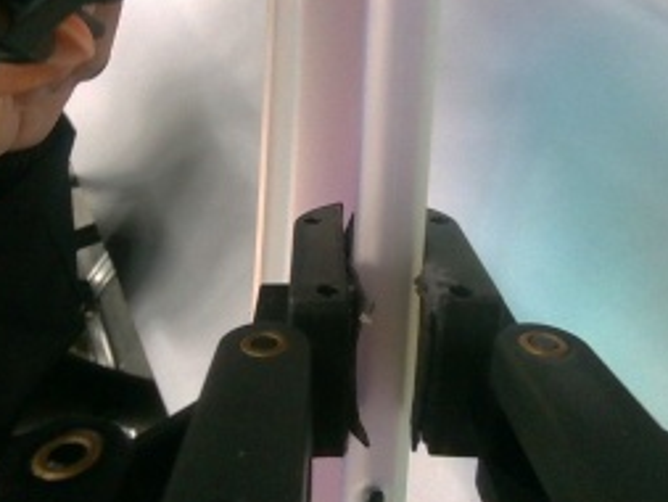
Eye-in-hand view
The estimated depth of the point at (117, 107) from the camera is 385 mm.
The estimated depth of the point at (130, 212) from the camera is 350 mm.
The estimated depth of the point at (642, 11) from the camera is 185 mm.
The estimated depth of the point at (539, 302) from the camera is 191 mm.
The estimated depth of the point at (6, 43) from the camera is 111 mm.
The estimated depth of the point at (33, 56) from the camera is 117 mm.
